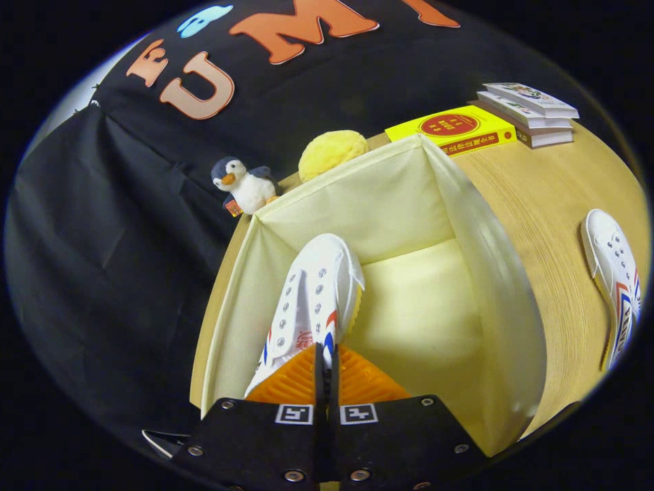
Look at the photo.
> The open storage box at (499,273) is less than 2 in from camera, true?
no
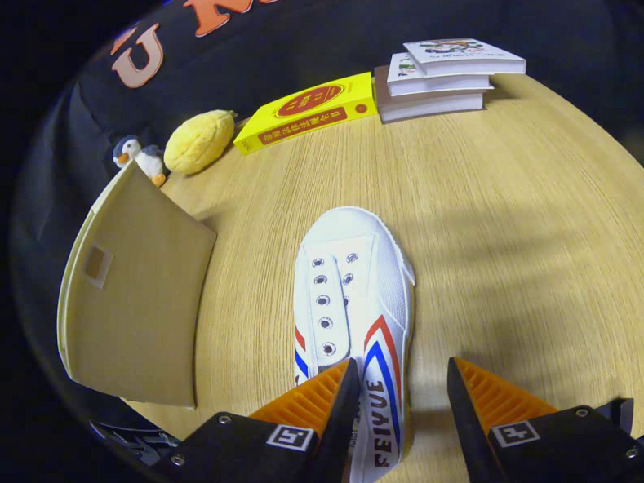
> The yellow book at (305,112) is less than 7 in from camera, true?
no
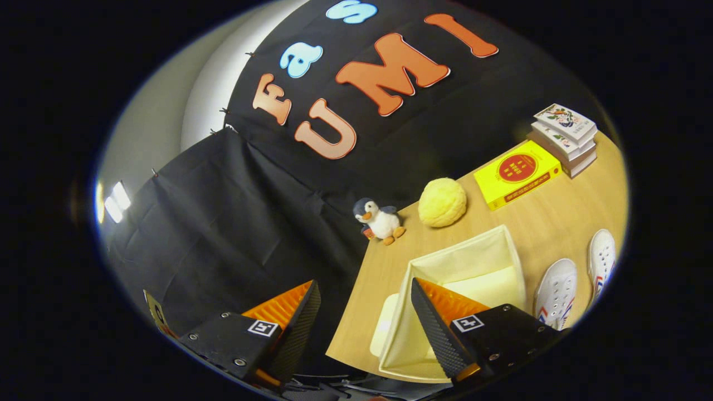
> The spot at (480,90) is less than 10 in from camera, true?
no
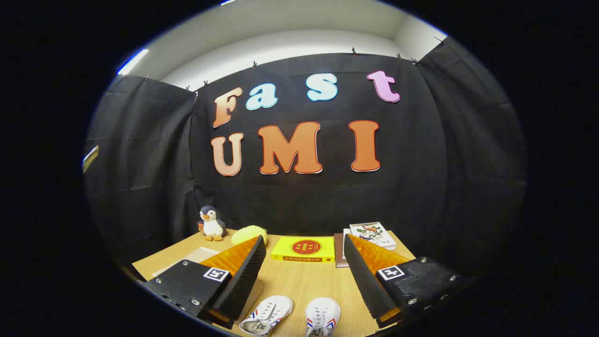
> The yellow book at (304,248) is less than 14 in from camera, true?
no
